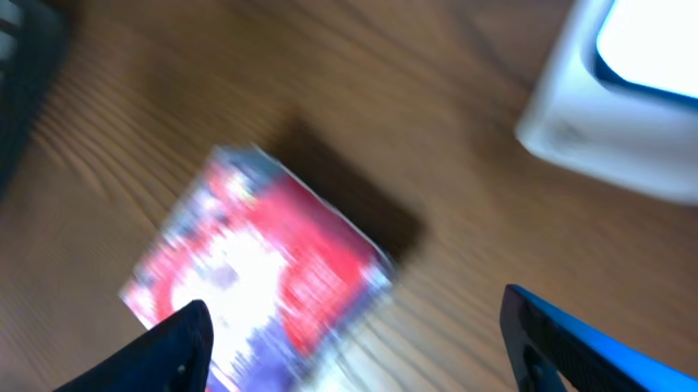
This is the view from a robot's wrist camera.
Seen from the wrist camera, the red-purple packet is offset from the fingertips by 48 mm left.
Looking down the gripper's axis, the fingertips are behind the red-purple packet by 91 mm.
